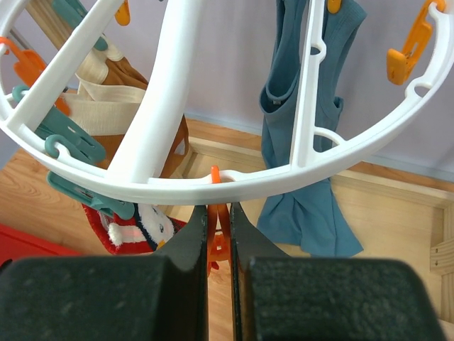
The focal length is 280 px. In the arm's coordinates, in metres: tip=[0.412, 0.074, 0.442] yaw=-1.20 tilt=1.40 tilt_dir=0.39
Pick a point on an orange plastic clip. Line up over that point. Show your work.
Orange plastic clip: at (218, 209)
Spot straight below the gripper: (221, 206)
Gap right in the picture ≈ 0.002 m
Gap up in the picture ≈ -0.011 m
Picture right, in the arm's axes = (cos(yaw), sin(yaw)) = (cos(-1.20), sin(-1.20)) = (0.362, -0.932)
Picture up, in the arm's axes = (-sin(yaw), cos(yaw)) = (0.932, 0.362)
Move = gap right * picture right + gap up * picture up = 0.002 * (0.362, -0.932) + (-0.011) * (0.932, 0.362) = (-0.010, -0.006) m
New position = tip + move = (0.412, 0.074) + (-0.010, -0.006) = (0.402, 0.068) m
Length of the move = sqrt((-0.010)^2 + (-0.006)^2) = 0.012 m
Already lined up (within 0.02 m)? 0.012 < 0.02, so yes
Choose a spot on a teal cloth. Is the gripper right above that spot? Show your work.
Teal cloth: at (303, 217)
Spot straight below the gripper: (221, 206)
Gap right in the picture ≈ 0.100 m
Gap up in the picture ≈ 0.137 m (as if seen from straight overhead; perspective puts the point's pixel below the landing spot)
Picture right, in the arm's axes = (cos(yaw), sin(yaw)) = (cos(-1.20), sin(-1.20)) = (0.362, -0.932)
Picture up, in the arm's axes = (-sin(yaw), cos(yaw)) = (0.932, 0.362)
Move = gap right * picture right + gap up * picture up = 0.100 * (0.362, -0.932) + 0.137 * (0.932, 0.362) = (0.164, -0.044) m
New position = tip + move = (0.412, 0.074) + (0.164, -0.044) = (0.576, 0.030) m
Length of the move = sqrt(0.164^2 + (-0.044)^2) = 0.170 m
Lined up (within 0.02 m)? 0.170 >= 0.02, so no
